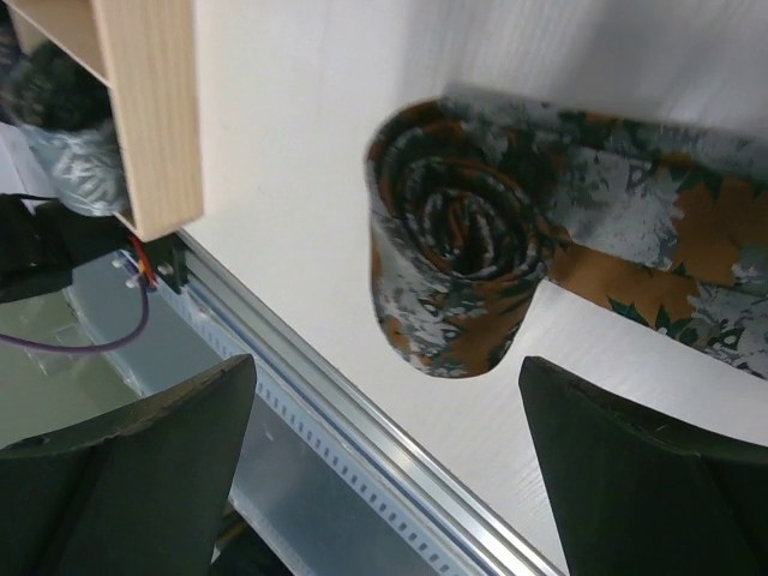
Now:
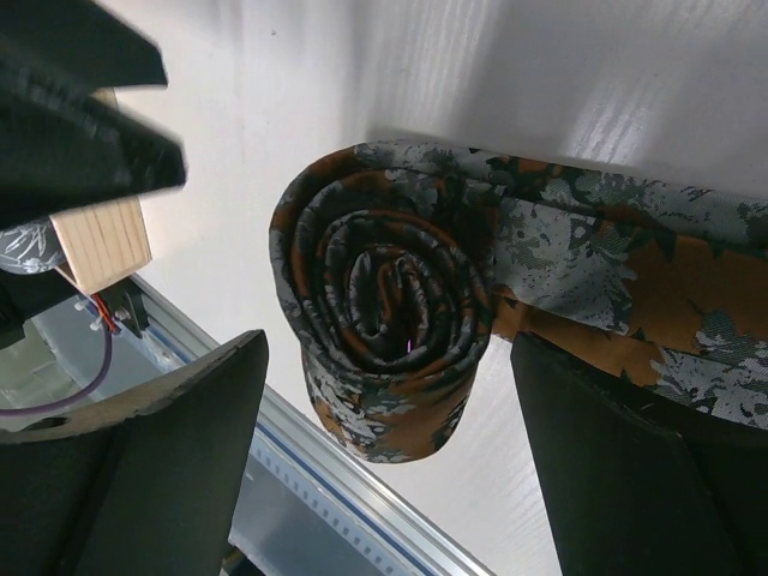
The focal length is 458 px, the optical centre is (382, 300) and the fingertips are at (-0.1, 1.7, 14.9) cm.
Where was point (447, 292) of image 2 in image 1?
[511, 229]
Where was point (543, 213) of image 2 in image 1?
[604, 159]
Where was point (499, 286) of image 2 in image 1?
[556, 227]
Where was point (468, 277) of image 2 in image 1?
[532, 215]
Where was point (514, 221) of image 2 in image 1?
[577, 167]
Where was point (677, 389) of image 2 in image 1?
[709, 320]
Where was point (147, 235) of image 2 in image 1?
[203, 190]
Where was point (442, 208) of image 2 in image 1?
[510, 156]
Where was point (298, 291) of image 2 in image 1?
[389, 210]
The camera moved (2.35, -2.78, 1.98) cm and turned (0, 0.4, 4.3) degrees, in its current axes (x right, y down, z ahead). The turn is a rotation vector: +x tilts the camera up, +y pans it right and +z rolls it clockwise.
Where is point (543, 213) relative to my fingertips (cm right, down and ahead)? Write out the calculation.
In image 1: (604, 159)
Lens distortion: small
Corrected for the turn = (604, 159) rotated by (0, -0.4, -4.3) degrees = (589, 143)
Shift in y = 143 - 213 = -70 px
Pixels from centre = 143 - 300 = -157 px
Depth = (focal length * move down - pixels from centre * move ahead) / shift = (458 * (-2.78) - (-157) * 1.98) / (-70) = (-1273.24 - (-310.86)) / (-70) = -962.38 / (-70) = 13.7 cm
Right of the camera = (x - centre x) * depth / focal length = (543 - 382) * 13.7 / 458 = 4.8 cm
Down from the camera = (y - centre y) * depth / focal length = (213 - 300) * 13.7 / 458 = -2.6 cm
Offset = (right, down, depth) - fingertips = (4.8, -2.6, 13.7) - (-0.1, 1.7, 14.9) = (4.9, -4.3, -1.2) cm
Between the fingers? no
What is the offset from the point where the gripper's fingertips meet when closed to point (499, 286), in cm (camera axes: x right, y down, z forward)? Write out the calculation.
In image 1: (556, 227)
Lens distortion: small
Corrected for the turn = (556, 227) rotated by (0, -0.4, -4.3) degrees = (546, 215)
Shift in y = 215 - 286 = -71 px
Pixels from centre = 215 - 300 = -85 px
Depth = (focal length * move down - pixels from centre * move ahead) / shift = (458 * (-2.78) - (-85) * 1.98) / (-71) = (-1273.24 - (-168.3)) / (-71) = -1104.94 / (-71) = 15.6 cm
Right of the camera = (x - centre x) * depth / focal length = (499 - 382) * 15.6 / 458 = 4.0 cm
Down from the camera = (y - centre y) * depth / focal length = (286 - 300) * 15.6 / 458 = -0.5 cm
Offset = (right, down, depth) - fingertips = (4.0, -0.5, 15.6) - (-0.1, 1.7, 14.9) = (4.1, -2.2, 0.7) cm
Between the fingers? no
